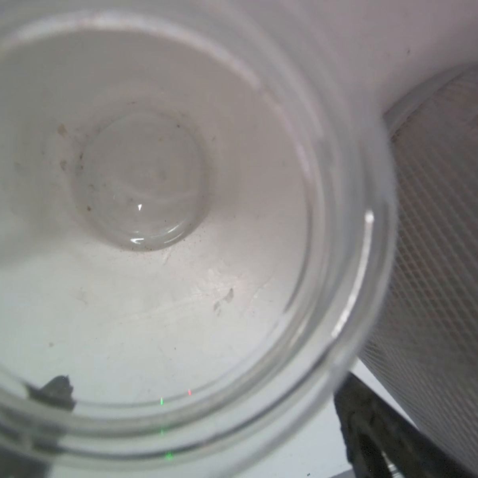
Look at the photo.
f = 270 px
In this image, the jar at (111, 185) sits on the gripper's left.
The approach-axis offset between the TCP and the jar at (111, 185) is 6.4 cm.
